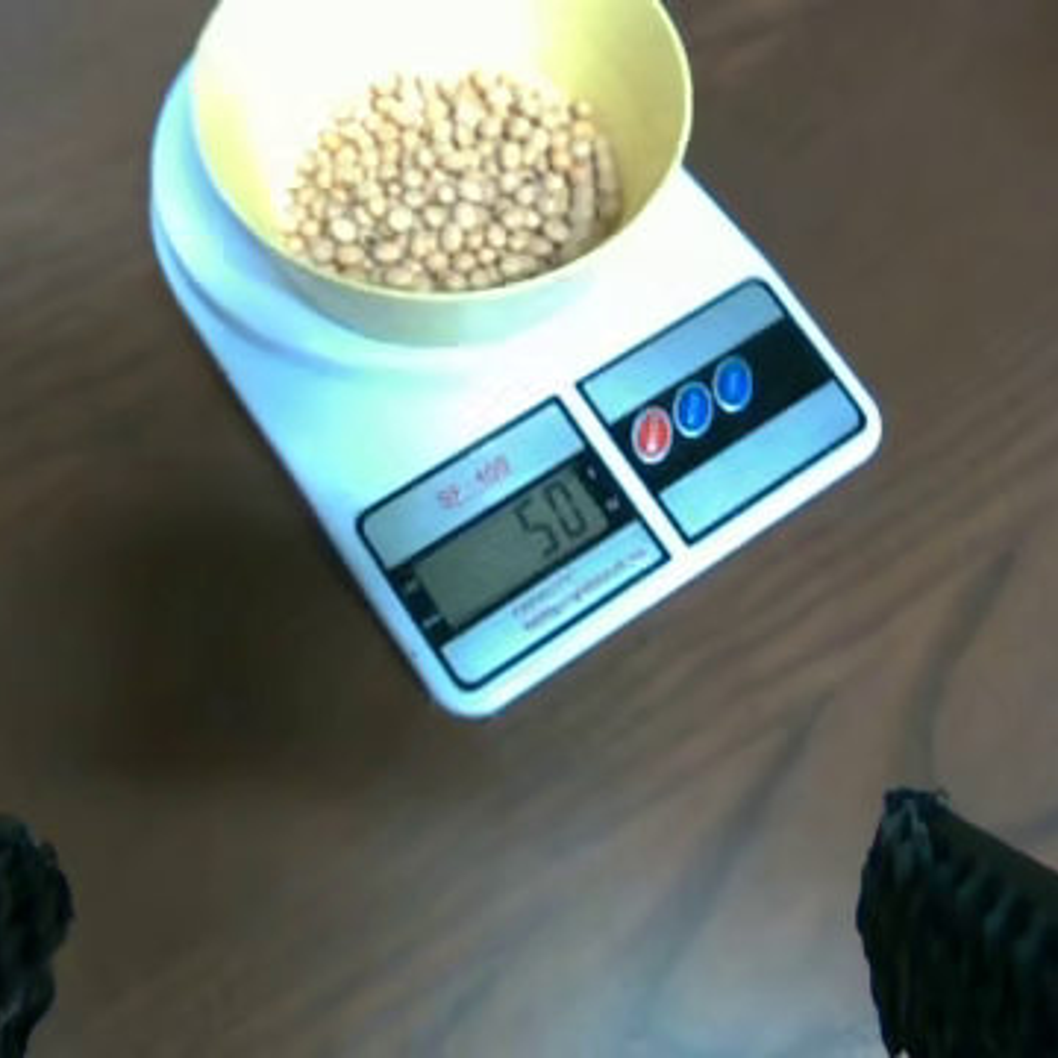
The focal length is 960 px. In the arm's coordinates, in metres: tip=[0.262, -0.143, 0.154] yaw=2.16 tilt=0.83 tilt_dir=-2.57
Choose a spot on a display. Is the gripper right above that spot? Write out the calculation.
Display: at (512, 545)
Going straight down, the gripper lands at: (448, 890)
Error right in the picture ≈ 0.015 m
Error up in the picture ≈ 0.087 m
Picture right, in the arm's axes = (cos(yaw), sin(yaw)) = (cos(2.16), sin(2.16)) = (-0.556, 0.831)
Picture up, in the arm's axes = (-sin(yaw), cos(yaw)) = (-0.831, -0.556)
Move = error right × picture right + error up × picture up = 0.015 × (-0.556, 0.831) + 0.087 × (-0.831, -0.556) = (-0.081, -0.036) m
New position = tip + move = (0.262, -0.143) + (-0.081, -0.036) = (0.181, -0.179) m
Length of the move = √((-0.081)² + (-0.036)²) = 0.089 m
Lined up (within 0.02 m)? 0.089 ≥ 0.02, so no
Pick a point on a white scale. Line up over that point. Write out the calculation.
White scale: at (533, 471)
Going straight down, the gripper lands at: (448, 890)
Error right in the picture ≈ 0.021 m
Error up in the picture ≈ 0.107 m
Picture right, in the arm's axes = (cos(yaw), sin(yaw)) = (cos(2.16), sin(2.16)) = (-0.556, 0.831)
Picture up, in the arm's axes = (-sin(yaw), cos(yaw)) = (-0.831, -0.556)
Move = error right × picture right + error up × picture up = 0.021 × (-0.556, 0.831) + 0.107 × (-0.831, -0.556) = (-0.101, -0.042) m
New position = tip + move = (0.262, -0.143) + (-0.101, -0.042) = (0.161, -0.185) m
Length of the move = √((-0.101)² + (-0.042)²) = 0.109 m
Already lined up (within 0.02 m)? 0.109 ≥ 0.02, so no
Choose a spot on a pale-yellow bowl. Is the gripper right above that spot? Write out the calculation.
Pale-yellow bowl: at (292, 54)
Going straight down, the gripper lands at: (448, 890)
Error right in the picture ≈ -0.046 m
Error up in the picture ≈ 0.210 m
Picture right, in the arm's axes = (cos(yaw), sin(yaw)) = (cos(2.16), sin(2.16)) = (-0.556, 0.831)
Picture up, in the arm's axes = (-sin(yaw), cos(yaw)) = (-0.831, -0.556)
Move = error right × picture right + error up × picture up = -0.046 × (-0.556, 0.831) + 0.210 × (-0.831, -0.556) = (-0.149, -0.155) m
New position = tip + move = (0.262, -0.143) + (-0.149, -0.155) = (0.113, -0.298) m
Length of the move = √((-0.149)² + (-0.155)²) = 0.215 m
Lined up (within 0.02 m)? 0.215 ≥ 0.02, so no
